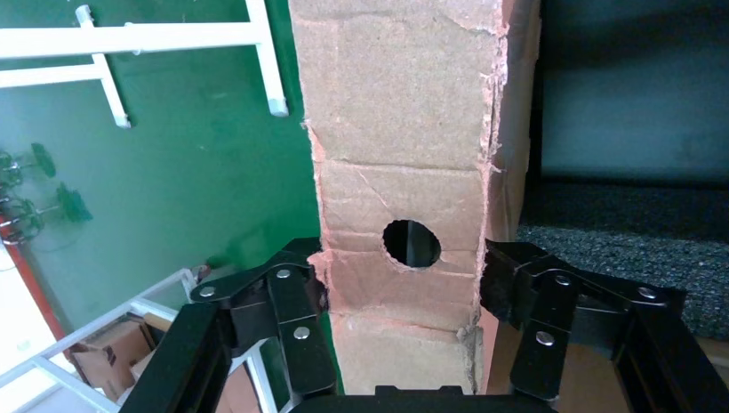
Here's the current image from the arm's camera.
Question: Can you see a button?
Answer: no

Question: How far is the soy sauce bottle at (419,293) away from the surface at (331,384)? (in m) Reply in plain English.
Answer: I can't answer that: there isn't a soy sauce bottle in the photo.

